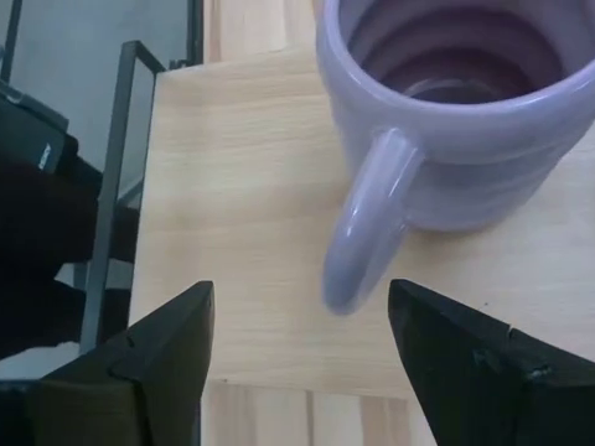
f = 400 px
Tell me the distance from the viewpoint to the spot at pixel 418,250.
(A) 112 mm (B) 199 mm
B
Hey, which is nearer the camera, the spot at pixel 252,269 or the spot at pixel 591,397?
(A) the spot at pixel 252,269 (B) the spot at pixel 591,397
B
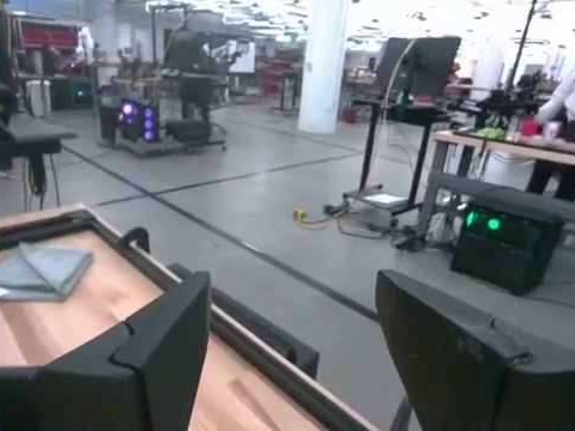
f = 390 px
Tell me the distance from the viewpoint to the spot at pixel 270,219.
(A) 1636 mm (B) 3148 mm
B
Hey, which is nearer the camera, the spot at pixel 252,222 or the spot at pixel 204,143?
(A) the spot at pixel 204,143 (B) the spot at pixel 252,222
B
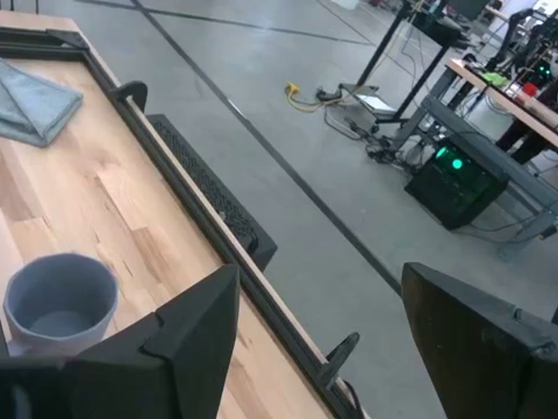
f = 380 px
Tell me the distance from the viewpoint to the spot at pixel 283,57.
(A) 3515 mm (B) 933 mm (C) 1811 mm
A
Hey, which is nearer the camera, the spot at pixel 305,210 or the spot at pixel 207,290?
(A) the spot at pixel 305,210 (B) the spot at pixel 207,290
B
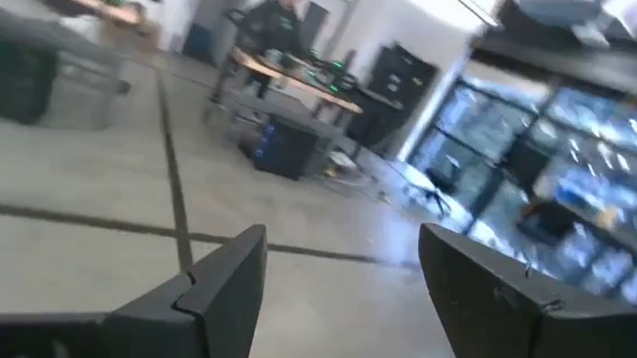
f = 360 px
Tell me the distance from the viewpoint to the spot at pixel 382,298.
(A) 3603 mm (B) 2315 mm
B
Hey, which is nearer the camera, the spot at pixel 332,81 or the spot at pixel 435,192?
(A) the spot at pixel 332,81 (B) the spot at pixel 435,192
A
